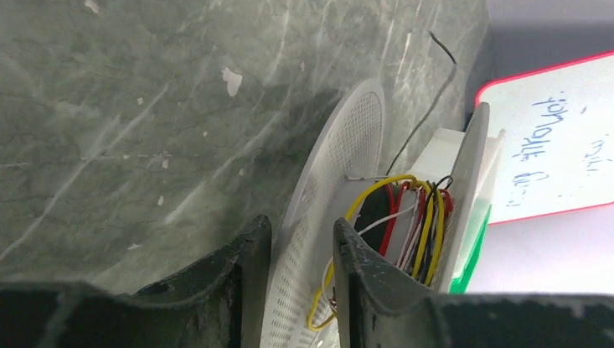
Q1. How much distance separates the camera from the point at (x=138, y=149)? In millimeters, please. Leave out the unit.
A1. 139

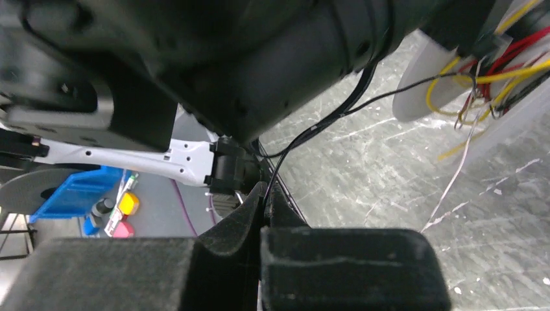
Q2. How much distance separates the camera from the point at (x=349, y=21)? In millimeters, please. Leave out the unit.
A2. 85

